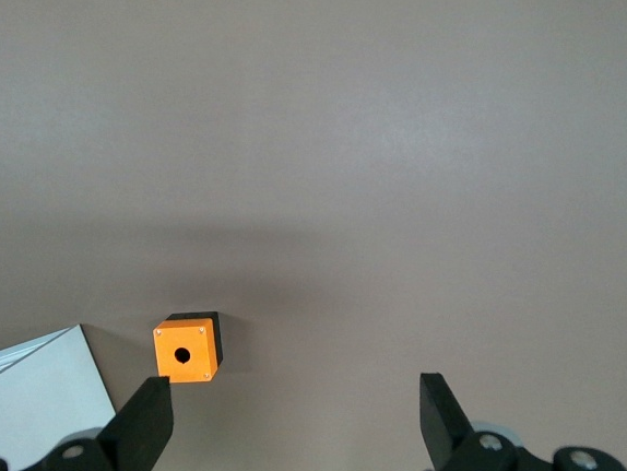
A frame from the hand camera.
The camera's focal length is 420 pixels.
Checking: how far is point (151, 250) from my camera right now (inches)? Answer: around 24.1 in
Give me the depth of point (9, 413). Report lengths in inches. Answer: around 18.5 in
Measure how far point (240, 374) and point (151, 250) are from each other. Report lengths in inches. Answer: around 8.8 in
